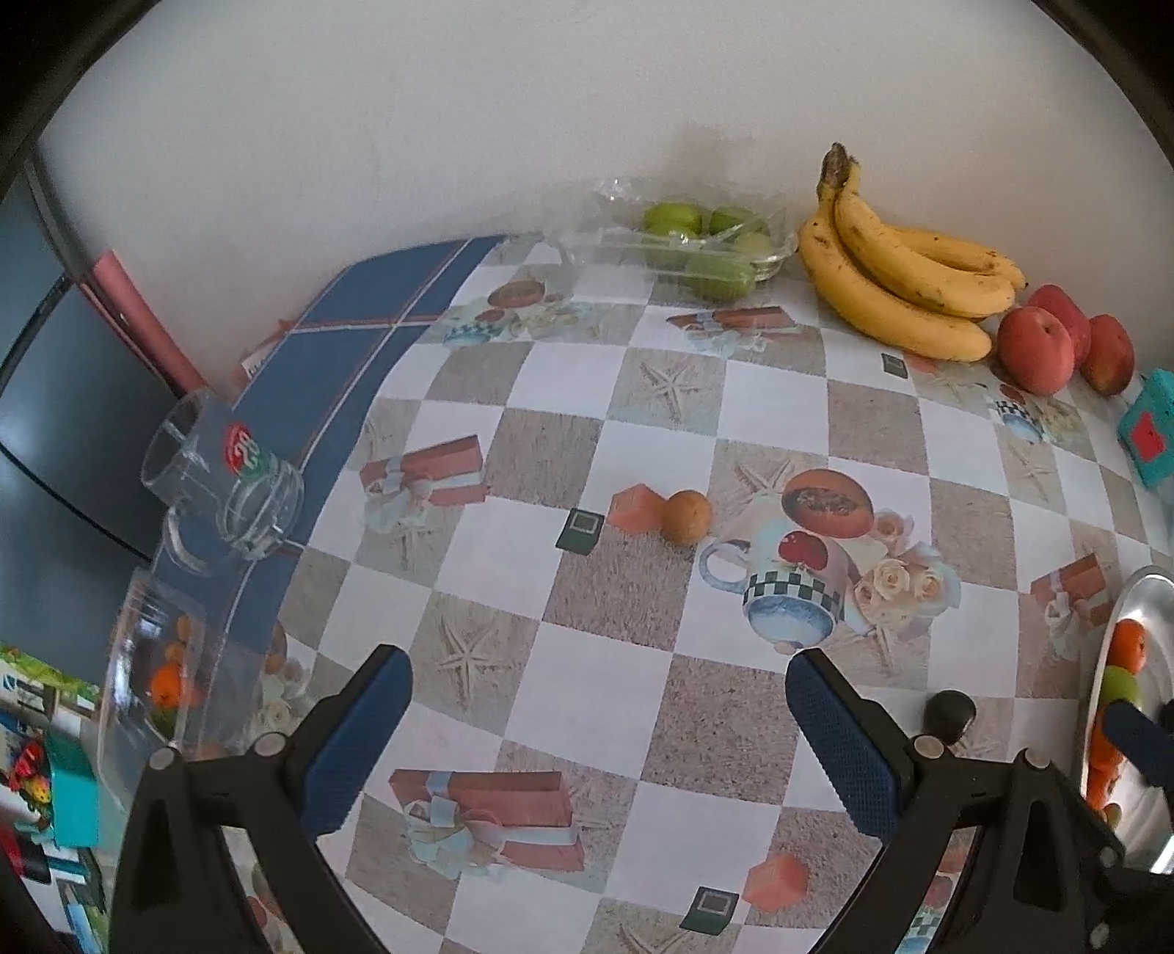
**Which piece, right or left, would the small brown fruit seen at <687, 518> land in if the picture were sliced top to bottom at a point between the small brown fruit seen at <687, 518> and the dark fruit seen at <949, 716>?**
Left

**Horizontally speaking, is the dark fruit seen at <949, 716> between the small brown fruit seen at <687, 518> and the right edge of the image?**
Yes

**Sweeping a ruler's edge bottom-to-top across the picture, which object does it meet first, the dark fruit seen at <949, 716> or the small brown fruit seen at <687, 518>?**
The dark fruit

